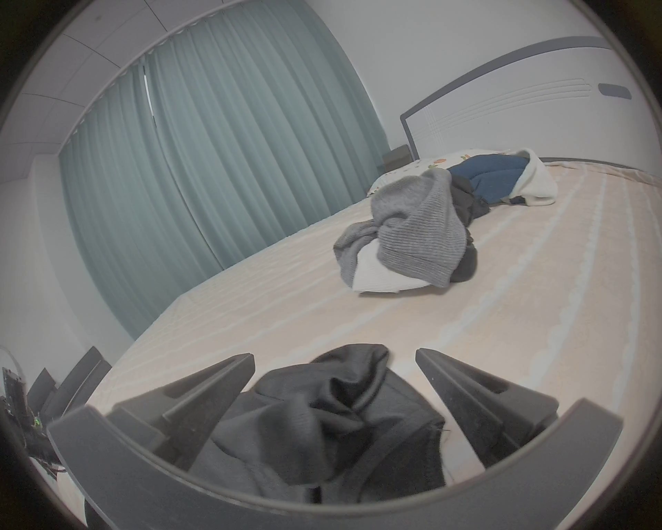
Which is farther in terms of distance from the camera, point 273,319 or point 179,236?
point 179,236

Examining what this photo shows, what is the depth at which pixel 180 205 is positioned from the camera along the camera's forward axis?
1108mm

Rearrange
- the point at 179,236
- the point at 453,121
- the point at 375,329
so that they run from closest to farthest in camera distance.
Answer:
the point at 375,329, the point at 453,121, the point at 179,236

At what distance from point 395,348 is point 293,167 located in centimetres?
138.7

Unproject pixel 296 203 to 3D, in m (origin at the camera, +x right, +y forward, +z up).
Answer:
(-0.261, 1.314, 0.468)

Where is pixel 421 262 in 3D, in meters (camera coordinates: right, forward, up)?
(0.092, 0.166, 0.003)

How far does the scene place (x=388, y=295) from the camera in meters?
0.214

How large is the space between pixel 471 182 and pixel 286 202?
122.7 cm

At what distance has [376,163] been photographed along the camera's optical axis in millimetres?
1398

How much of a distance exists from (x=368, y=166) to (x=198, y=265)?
1.665 m

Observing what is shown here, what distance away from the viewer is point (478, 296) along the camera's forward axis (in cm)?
14.7

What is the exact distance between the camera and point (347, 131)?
4.080 ft

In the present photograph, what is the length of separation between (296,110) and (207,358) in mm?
1574

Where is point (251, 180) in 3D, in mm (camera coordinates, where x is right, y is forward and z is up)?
(-587, 1189, 626)

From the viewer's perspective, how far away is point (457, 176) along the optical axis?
253mm

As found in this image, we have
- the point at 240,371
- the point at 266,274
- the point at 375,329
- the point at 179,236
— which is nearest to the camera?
the point at 240,371

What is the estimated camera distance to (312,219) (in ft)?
4.522

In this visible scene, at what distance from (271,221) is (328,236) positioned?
870mm

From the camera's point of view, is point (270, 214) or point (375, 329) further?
point (270, 214)

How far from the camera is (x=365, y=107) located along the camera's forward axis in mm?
1179

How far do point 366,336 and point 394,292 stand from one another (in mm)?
60

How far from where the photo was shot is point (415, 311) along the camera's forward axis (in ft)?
0.568

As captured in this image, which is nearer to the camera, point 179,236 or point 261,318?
point 261,318
